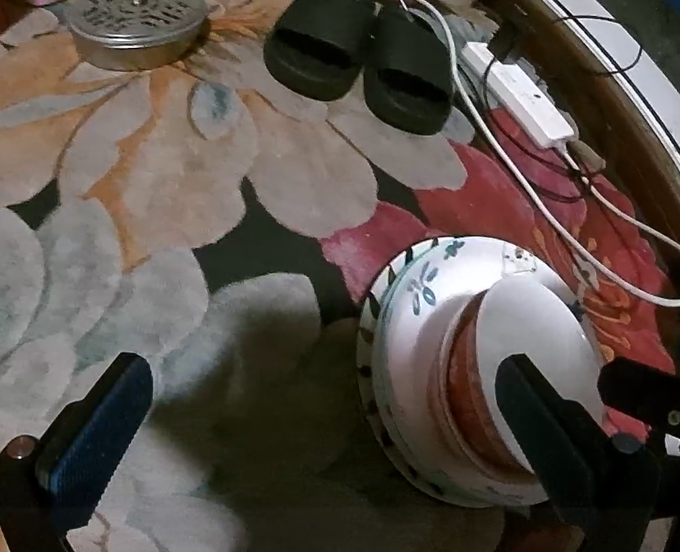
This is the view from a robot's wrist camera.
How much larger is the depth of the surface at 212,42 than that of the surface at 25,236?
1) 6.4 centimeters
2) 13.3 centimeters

2

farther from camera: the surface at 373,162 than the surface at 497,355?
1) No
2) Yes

2

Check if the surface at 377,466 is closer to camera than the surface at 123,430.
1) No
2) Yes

1

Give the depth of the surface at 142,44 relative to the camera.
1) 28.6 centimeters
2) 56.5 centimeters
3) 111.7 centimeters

1

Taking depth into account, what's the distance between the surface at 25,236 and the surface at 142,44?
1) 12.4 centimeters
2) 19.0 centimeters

2

